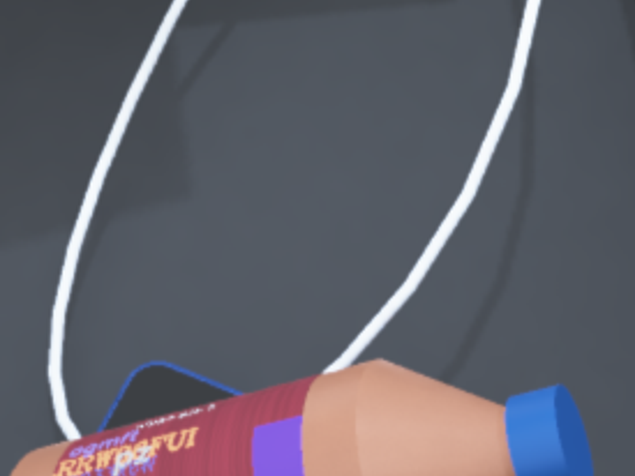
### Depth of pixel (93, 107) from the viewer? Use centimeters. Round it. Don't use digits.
fifty-nine centimetres

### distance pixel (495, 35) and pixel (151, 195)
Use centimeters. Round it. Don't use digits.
thirteen centimetres

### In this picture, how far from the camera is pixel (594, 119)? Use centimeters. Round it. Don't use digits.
fifty-seven centimetres

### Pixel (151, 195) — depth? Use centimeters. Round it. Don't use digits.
fifty-seven centimetres

